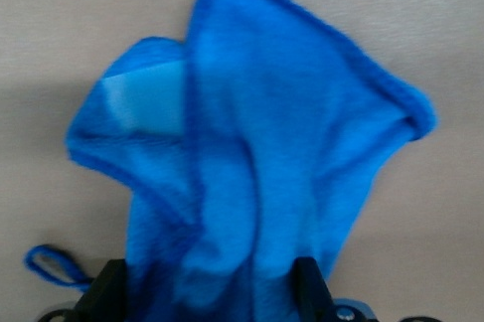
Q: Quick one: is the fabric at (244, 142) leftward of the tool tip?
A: No.
